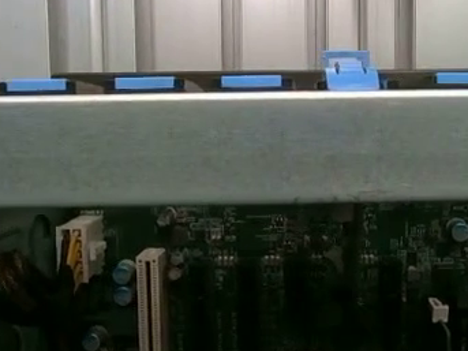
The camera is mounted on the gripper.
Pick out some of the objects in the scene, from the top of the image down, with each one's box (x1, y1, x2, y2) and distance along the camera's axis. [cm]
blue plastic clip: [322, 51, 381, 92], 11.4 cm
blue plastic clip: [113, 76, 177, 92], 10.1 cm
blue plastic clip: [4, 78, 68, 93], 10.0 cm
white power connector: [56, 214, 106, 284], 21.4 cm

